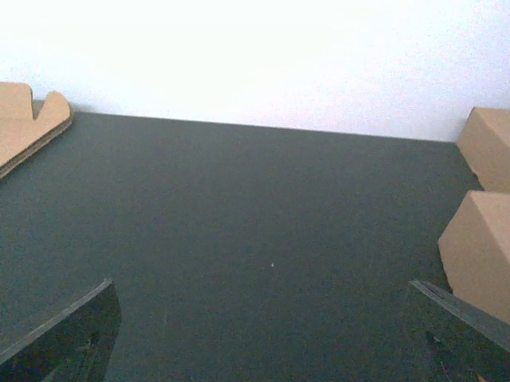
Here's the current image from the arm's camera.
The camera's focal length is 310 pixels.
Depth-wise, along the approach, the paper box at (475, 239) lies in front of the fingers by 0.12 meters.
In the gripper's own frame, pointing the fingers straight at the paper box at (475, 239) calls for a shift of 0.16 meters right and 0.06 meters down.
